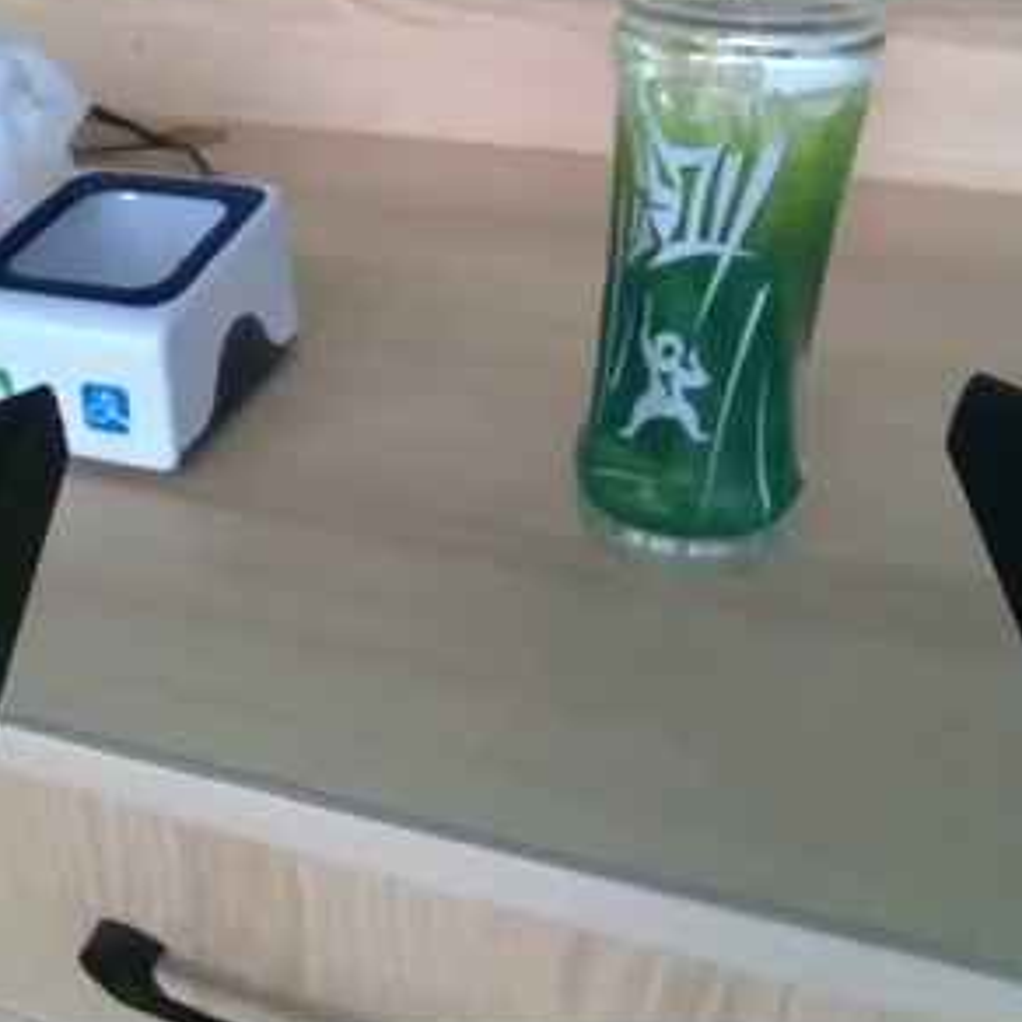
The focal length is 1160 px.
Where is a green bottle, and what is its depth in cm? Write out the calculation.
Pixel: (722, 292)
Endpoints: (614, 181), (841, 202)
Apparent span = √((841 − 614)² + (202 − 181)²) = 228 px
Physical span ≈ 5.6 cm
Distance = focal length × physical span / apparent span = 1160 × 5.6 / 228 = 28.5 cm
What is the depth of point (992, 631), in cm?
32.4
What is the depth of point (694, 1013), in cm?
25.8
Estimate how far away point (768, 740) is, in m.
0.29
